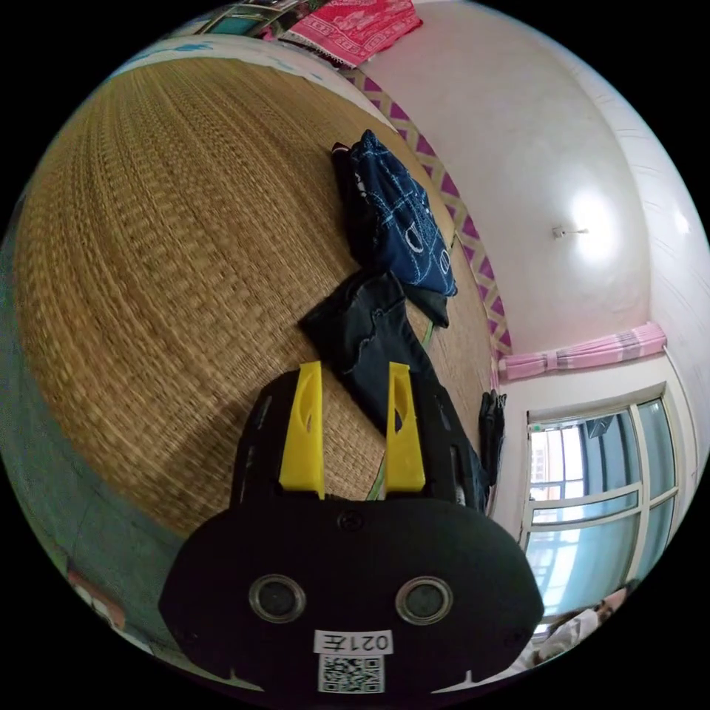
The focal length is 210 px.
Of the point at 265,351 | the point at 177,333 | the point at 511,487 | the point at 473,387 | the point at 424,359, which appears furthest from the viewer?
the point at 511,487

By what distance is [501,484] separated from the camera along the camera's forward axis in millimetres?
1285

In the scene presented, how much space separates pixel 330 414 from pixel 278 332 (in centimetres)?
9.4

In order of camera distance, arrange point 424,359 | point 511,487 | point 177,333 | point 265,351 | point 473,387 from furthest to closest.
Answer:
point 511,487 → point 473,387 → point 424,359 → point 265,351 → point 177,333

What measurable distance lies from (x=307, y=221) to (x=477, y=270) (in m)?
2.091

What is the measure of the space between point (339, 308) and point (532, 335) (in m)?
2.574

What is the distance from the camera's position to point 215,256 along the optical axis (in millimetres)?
137

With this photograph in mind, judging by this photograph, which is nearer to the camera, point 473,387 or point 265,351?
point 265,351

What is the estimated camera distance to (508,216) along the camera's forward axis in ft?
4.247

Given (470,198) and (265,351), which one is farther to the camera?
(470,198)

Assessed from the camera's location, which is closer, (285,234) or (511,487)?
(285,234)

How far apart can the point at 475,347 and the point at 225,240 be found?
1.117 meters

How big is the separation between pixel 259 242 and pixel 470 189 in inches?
81.74

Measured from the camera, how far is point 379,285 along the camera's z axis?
273mm

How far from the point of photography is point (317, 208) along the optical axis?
239 millimetres

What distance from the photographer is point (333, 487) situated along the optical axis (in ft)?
0.625

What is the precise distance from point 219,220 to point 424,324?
40.7cm

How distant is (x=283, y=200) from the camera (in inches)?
7.70

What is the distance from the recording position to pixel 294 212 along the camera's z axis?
0.681 ft

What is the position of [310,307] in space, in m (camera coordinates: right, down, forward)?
(-0.052, -0.056, 0.211)

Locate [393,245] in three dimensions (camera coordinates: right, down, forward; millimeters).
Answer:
(46, -158, 257)

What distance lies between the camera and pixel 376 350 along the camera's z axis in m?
0.265

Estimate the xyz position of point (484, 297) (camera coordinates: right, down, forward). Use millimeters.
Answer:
(1309, -663, 1894)
